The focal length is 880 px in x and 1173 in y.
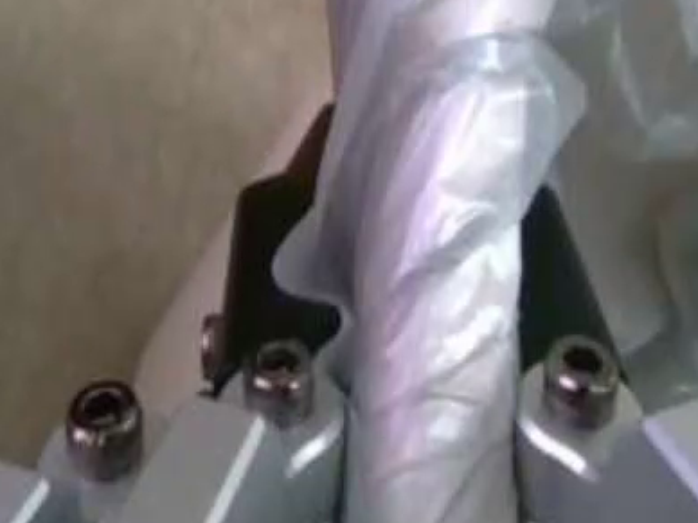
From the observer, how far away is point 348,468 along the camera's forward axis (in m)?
0.10

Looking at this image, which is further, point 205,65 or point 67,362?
point 205,65

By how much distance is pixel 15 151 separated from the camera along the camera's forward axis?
0.33 m

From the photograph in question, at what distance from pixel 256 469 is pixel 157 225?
0.28 metres

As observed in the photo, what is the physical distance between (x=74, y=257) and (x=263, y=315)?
0.24m

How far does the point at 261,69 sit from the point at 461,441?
31.8 centimetres

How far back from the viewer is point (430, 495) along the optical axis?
9.7 centimetres

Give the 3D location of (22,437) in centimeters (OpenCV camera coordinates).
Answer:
(-11.5, 4.6, 30.9)

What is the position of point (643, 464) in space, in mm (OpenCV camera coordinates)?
(28, 14, 86)

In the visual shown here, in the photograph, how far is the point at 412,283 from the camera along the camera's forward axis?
0.332ft

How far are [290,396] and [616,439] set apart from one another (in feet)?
0.12

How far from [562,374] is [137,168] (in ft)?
0.93

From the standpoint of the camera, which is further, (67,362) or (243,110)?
(243,110)

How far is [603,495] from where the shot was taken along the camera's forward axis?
0.09 metres

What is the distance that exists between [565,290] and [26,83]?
28.4 cm

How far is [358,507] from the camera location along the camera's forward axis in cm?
10.0

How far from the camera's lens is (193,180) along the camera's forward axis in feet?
1.21

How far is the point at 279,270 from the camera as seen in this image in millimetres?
120

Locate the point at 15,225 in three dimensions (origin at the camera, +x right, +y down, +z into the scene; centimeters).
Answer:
(-12.6, -1.0, 32.6)

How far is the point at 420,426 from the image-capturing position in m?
0.10
